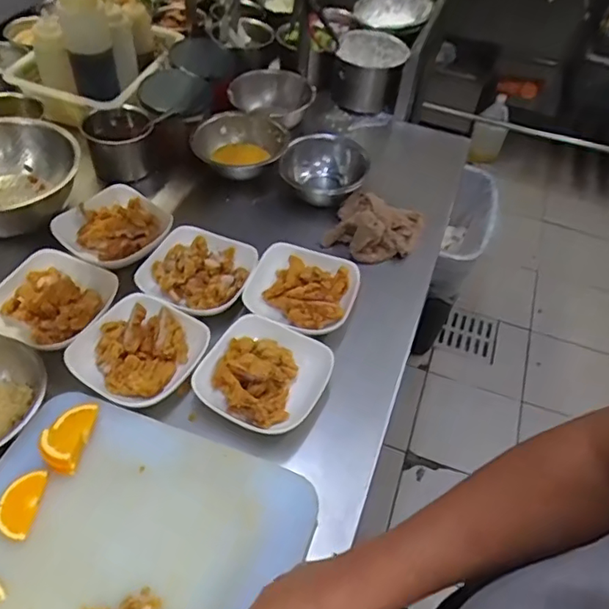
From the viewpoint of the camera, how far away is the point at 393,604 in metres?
0.425

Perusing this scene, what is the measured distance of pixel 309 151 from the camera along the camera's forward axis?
38.37 inches

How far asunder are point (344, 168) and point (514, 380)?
1195 mm

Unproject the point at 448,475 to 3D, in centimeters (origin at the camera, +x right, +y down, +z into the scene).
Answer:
(41.9, 49.7, 157.3)

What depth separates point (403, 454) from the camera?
62.36 inches

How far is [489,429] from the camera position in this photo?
1.911 meters

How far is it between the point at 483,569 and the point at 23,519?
1.449 ft

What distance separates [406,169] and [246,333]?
0.808 metres

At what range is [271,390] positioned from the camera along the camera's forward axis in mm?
677

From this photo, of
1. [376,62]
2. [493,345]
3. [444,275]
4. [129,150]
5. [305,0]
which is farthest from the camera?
[493,345]

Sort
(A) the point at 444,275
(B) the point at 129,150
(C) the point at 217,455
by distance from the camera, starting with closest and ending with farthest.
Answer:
(C) the point at 217,455, (B) the point at 129,150, (A) the point at 444,275

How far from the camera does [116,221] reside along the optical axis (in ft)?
2.753

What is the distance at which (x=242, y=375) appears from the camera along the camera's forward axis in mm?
675

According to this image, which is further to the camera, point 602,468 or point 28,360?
point 28,360

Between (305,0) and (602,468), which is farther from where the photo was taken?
(305,0)

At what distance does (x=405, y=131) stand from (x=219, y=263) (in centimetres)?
64.3

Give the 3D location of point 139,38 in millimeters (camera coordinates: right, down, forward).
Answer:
(-328, -530, 1080)

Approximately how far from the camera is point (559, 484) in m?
0.401

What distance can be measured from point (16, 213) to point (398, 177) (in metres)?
0.920

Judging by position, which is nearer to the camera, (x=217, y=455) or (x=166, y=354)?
(x=217, y=455)

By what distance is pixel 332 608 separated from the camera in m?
0.437

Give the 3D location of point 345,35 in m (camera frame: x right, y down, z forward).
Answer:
(0.097, -0.628, 1.265)

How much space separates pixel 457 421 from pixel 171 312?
4.718ft
